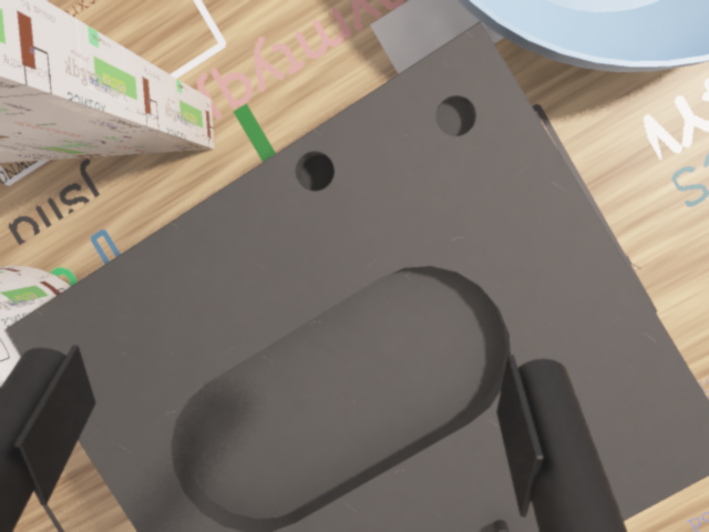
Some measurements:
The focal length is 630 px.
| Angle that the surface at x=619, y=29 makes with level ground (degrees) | 37 |
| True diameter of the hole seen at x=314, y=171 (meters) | 0.012 |
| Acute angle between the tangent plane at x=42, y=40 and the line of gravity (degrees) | 0 |
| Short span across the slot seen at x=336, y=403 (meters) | 0.053 |
